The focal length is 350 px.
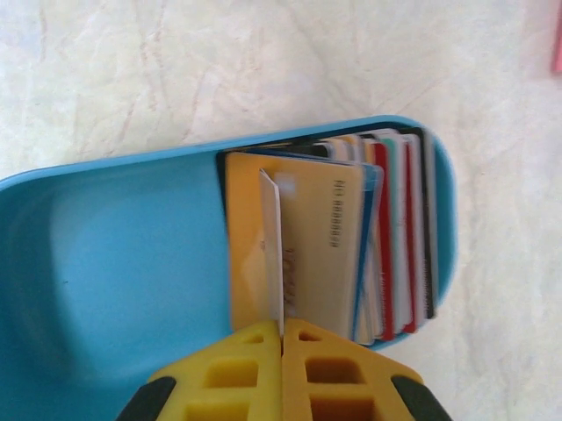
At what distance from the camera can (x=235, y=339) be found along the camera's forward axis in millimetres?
79

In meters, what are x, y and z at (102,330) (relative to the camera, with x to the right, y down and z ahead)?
(-0.076, 0.052, 0.149)

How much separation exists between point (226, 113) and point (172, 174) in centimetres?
3.7

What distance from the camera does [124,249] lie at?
5.79 inches

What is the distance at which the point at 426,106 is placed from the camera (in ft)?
0.631

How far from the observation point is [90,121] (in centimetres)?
13.7

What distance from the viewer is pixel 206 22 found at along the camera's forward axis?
14.6 cm

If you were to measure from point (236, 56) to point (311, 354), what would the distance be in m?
0.130

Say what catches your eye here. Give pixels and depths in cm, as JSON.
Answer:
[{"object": "blue oval tray", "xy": [114, 254], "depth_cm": 14.6}]

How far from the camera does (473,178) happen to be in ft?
0.703

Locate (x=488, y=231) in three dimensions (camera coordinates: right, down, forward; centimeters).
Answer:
(14.1, 1.3, 22.8)

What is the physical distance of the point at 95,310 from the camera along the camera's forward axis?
14.7 cm

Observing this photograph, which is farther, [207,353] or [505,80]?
[505,80]

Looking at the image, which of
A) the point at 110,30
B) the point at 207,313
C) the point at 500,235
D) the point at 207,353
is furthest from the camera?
the point at 500,235

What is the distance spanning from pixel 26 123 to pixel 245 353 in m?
0.124

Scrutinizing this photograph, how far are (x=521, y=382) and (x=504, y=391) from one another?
0.018m

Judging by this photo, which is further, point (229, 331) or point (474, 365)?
point (474, 365)

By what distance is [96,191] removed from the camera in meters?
0.140
